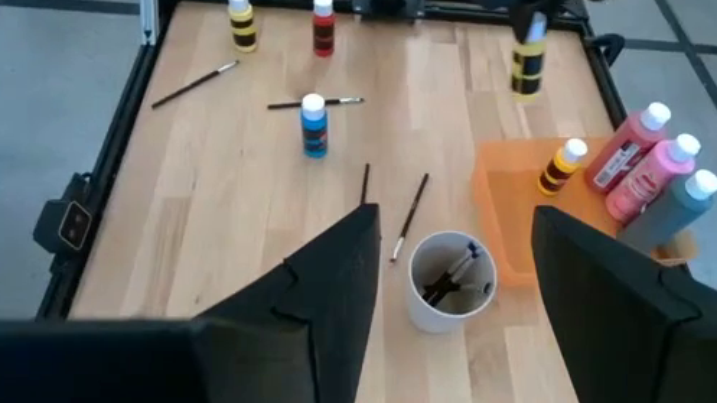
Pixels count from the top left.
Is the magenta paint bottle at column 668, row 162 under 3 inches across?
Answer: Yep
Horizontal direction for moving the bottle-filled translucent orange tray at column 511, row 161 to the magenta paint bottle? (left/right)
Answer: Right
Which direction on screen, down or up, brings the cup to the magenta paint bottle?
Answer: Up
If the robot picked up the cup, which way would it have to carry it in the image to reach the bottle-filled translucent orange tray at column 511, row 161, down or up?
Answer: Up
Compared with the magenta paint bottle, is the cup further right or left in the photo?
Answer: Left
